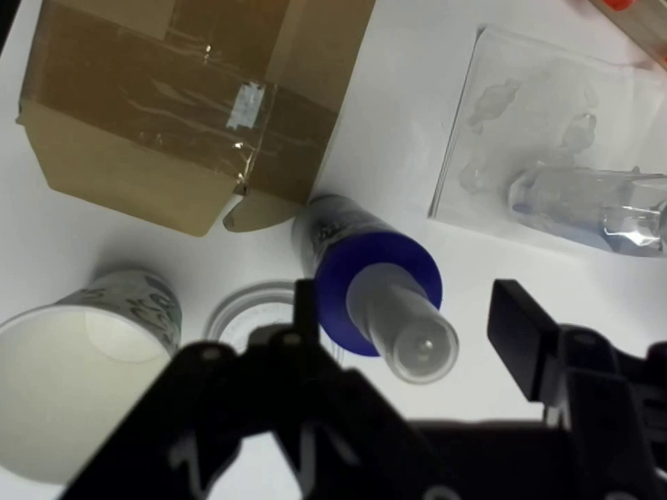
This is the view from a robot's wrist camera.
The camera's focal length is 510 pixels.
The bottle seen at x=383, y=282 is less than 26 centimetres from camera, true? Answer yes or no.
Yes.
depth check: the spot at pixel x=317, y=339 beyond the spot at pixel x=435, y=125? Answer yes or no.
No.
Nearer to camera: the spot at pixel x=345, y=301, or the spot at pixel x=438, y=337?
The spot at pixel x=438, y=337.
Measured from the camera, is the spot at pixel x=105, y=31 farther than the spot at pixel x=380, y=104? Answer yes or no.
No.
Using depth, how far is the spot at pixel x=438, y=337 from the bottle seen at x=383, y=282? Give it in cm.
Around 4 centimetres.
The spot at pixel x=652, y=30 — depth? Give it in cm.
Around 31 centimetres.
